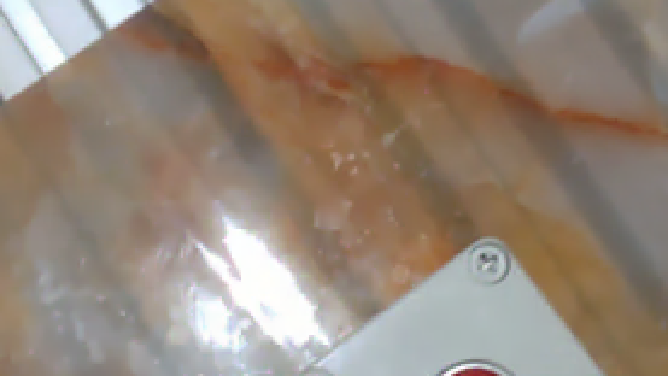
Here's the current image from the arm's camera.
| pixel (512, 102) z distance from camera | 16 in |
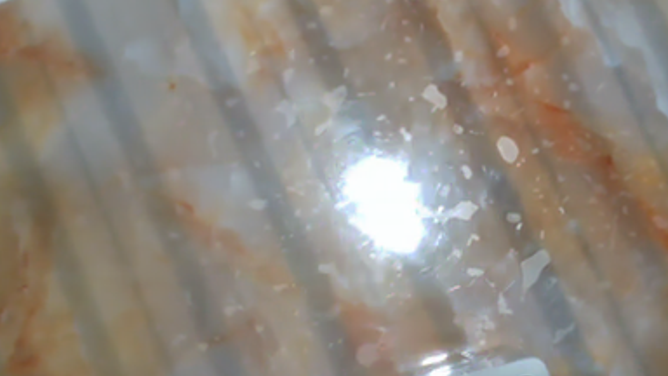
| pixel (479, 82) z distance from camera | 13 in |
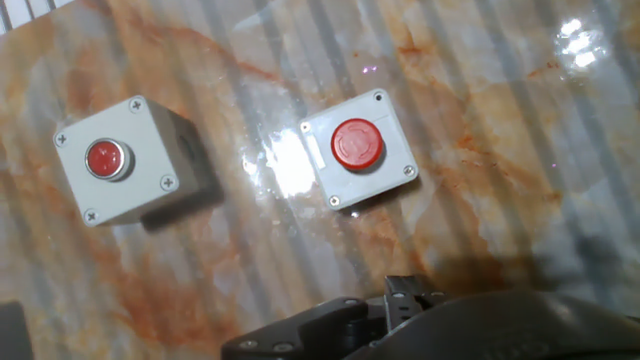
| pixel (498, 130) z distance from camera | 15 in |
